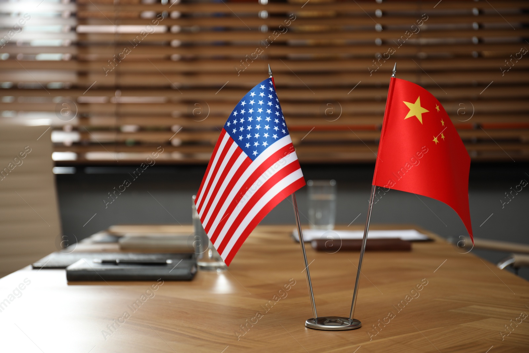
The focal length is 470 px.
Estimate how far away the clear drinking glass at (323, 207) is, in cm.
166.5
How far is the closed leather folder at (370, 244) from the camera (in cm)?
131.3
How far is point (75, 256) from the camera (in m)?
1.140
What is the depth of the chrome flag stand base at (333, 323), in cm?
66.2
